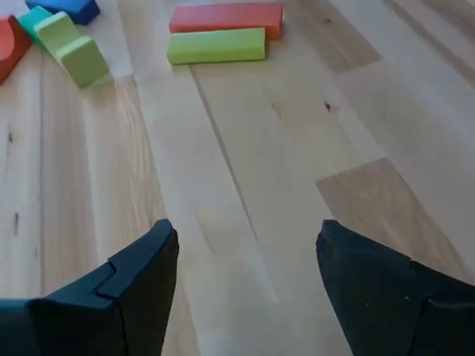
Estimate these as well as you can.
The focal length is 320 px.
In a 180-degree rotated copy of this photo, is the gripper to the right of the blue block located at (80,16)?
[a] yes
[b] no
b
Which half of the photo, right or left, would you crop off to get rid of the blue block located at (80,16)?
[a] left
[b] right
a
